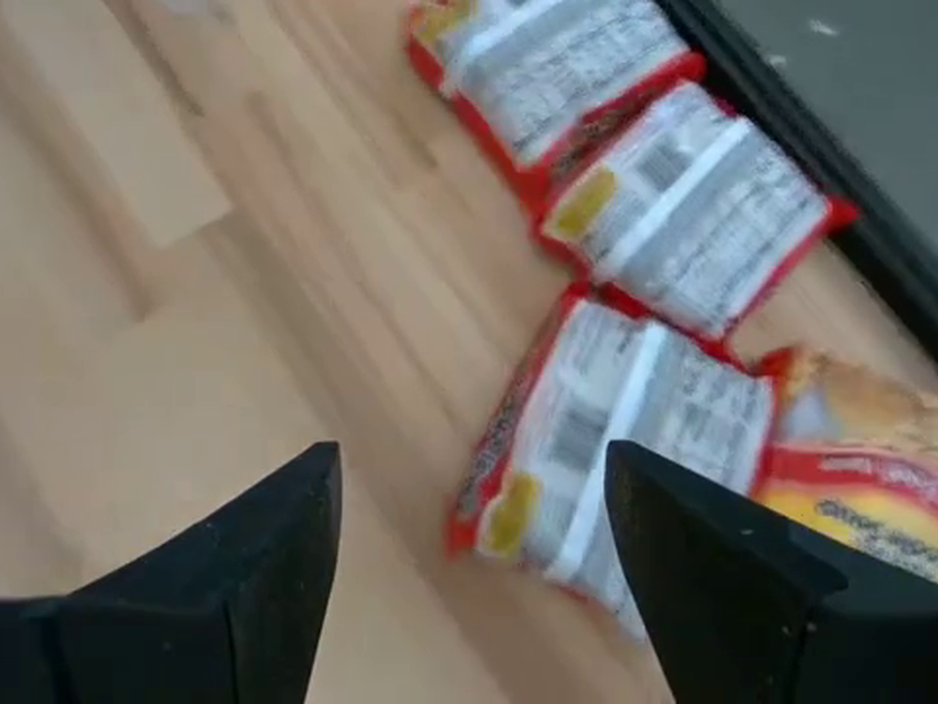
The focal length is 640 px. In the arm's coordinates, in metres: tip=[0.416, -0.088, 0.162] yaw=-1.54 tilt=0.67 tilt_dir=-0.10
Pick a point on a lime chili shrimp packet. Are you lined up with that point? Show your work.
Lime chili shrimp packet: pixel (614, 380)
Spot straight below the gripper: (405, 517)
Gap right in the picture ≈ 0.084 m
Gap up in the picture ≈ 0.053 m
Picture right, in the arm's axes = (cos(yaw), sin(yaw)) = (cos(-1.54), sin(-1.54)) = (0.031, -1.000)
Picture up, in the arm's axes = (-sin(yaw), cos(yaw)) = (1.000, 0.031)
Move = gap right * picture right + gap up * picture up = 0.084 * (0.031, -1.000) + 0.053 * (1.000, 0.031) = (0.056, -0.082) m
Goal = tip + move = (0.416, -0.088) + (0.056, -0.082) = (0.472, -0.170) m
Distance to move = sqrt(0.056^2 + (-0.082)^2) = 0.099 m
Lined up (within 0.02 m)? 0.099 >= 0.02, so no
